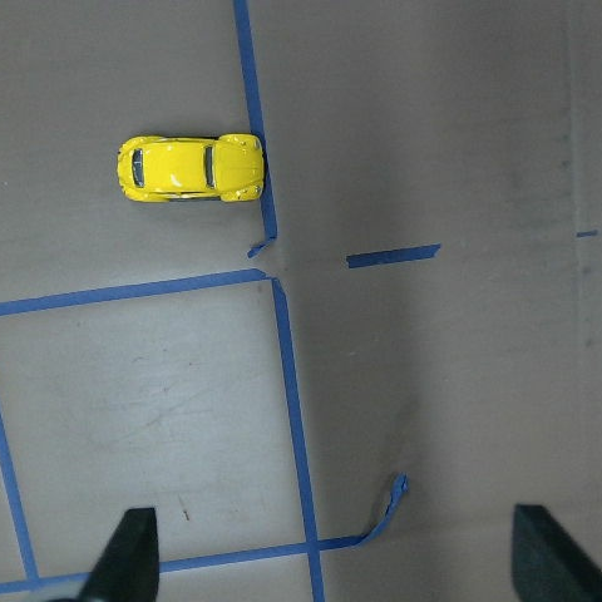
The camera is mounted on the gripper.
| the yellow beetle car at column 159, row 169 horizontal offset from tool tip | Left: 105 millimeters. |
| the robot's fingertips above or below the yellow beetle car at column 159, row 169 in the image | Below. |
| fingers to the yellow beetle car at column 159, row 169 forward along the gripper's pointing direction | 259 millimeters. |
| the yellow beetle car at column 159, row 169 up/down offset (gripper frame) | Up: 124 millimeters. |
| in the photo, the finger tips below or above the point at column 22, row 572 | Above. |
